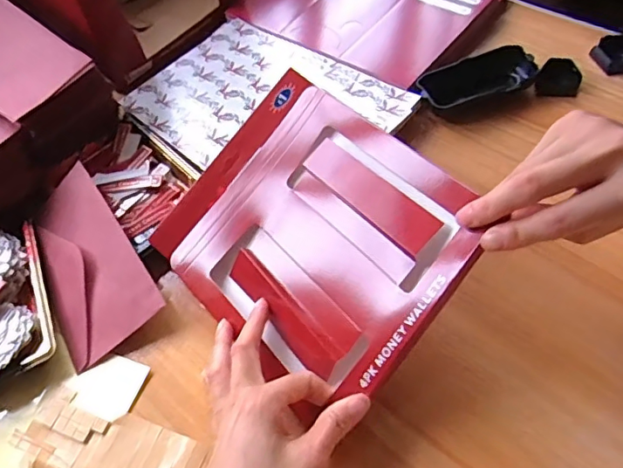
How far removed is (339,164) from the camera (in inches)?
15.91

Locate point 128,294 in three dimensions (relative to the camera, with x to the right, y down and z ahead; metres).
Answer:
(-0.149, 0.050, 0.439)

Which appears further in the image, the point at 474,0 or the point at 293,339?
the point at 474,0

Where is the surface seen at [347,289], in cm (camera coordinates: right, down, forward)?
(2.6, 3.9, 38.1)

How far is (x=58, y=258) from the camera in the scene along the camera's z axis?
1.557 ft

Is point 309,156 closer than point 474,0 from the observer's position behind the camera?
Yes

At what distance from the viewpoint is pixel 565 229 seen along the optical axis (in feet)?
0.94

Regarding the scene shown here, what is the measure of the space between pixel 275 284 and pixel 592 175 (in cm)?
23.2

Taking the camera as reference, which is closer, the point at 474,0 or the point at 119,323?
the point at 119,323

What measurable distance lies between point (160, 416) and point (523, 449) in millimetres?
256

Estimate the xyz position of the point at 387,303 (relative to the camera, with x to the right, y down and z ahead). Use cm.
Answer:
(5.1, 4.6, 35.8)

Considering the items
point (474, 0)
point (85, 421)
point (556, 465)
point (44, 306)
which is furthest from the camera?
point (474, 0)

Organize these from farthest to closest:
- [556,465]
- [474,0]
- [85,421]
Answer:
[474,0] → [85,421] → [556,465]

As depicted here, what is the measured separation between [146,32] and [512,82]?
45.2 cm

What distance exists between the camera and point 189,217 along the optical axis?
1.526 ft

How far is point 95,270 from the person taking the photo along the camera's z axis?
0.46m

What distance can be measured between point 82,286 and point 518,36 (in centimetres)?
50.0

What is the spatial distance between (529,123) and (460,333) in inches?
9.02

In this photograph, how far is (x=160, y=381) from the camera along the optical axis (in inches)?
16.38

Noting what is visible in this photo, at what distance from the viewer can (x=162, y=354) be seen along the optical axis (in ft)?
1.41

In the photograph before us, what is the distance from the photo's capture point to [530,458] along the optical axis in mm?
349

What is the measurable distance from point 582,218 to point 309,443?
0.20 m

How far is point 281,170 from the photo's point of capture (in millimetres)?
437
